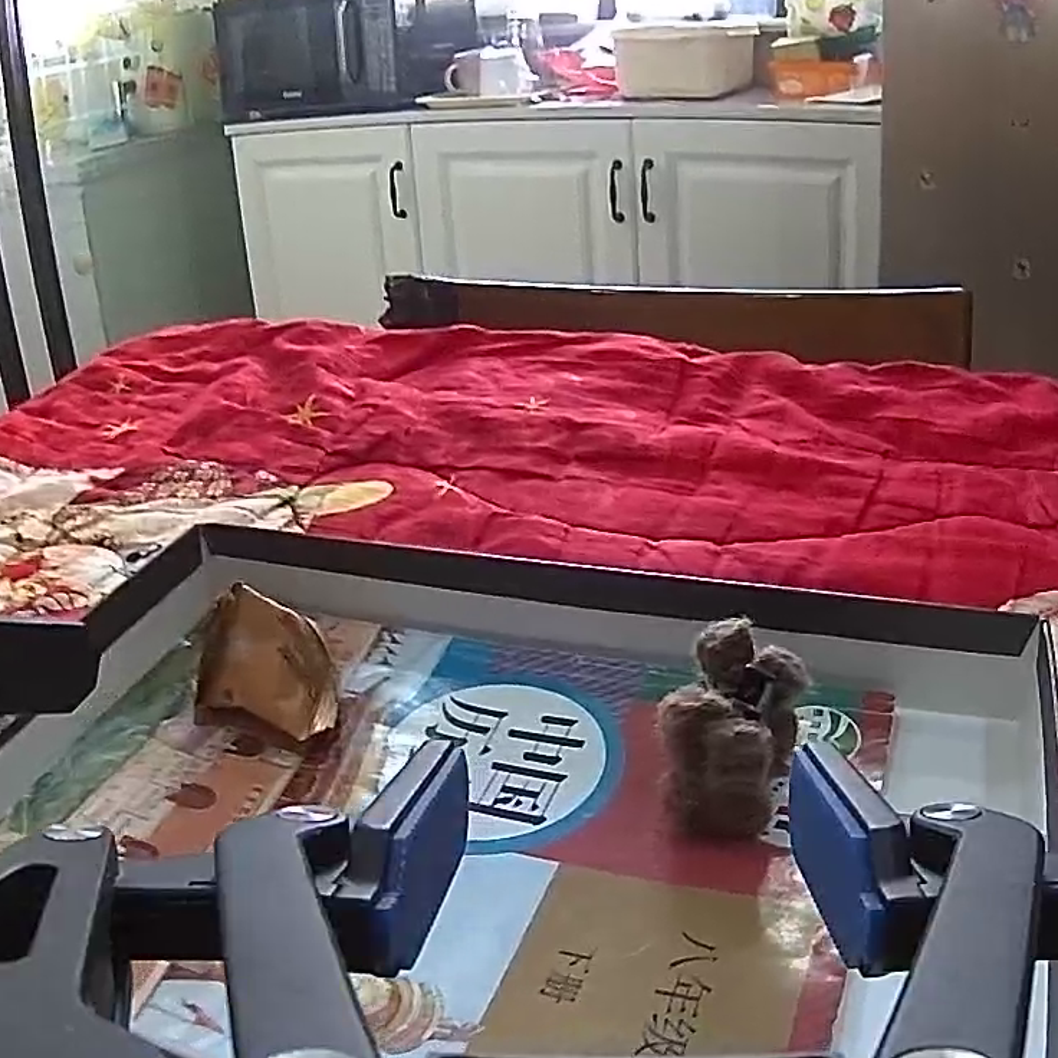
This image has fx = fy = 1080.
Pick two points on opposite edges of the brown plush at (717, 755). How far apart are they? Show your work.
Actual span ≈ 5.8 cm
Opposite edges: (694, 830), (754, 638)
Apparent span = sqrt((754 - 694)^2 + (830 - 638)^2) = 201 px
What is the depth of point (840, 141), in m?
1.684
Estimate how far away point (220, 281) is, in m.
2.289
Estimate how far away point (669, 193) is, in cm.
182.2
